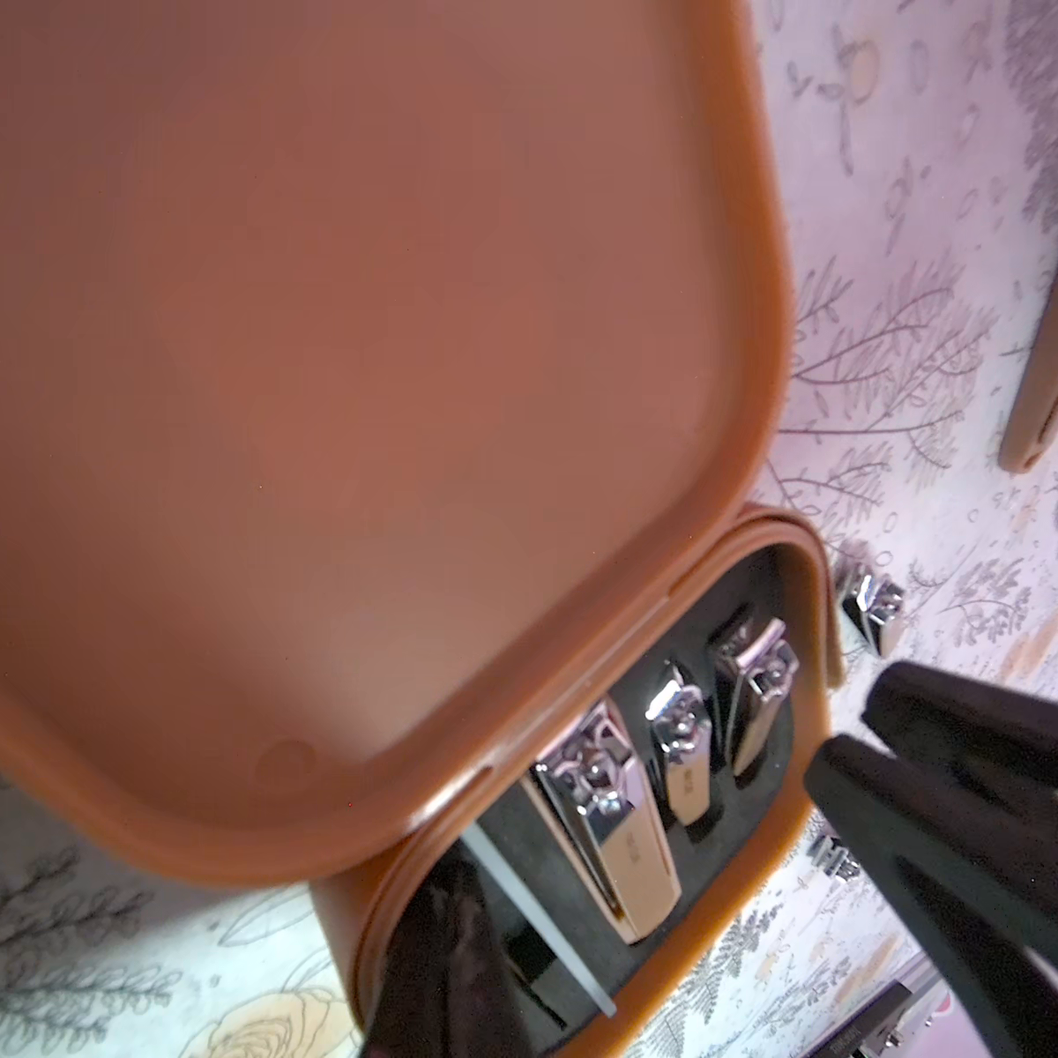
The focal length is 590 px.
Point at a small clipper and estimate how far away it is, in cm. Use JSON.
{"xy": [587, 787], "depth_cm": 9.6}
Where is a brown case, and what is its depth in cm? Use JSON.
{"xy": [211, 365], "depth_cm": 6.0}
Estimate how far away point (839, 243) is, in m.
0.108
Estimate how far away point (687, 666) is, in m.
0.109
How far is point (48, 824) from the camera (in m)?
0.073
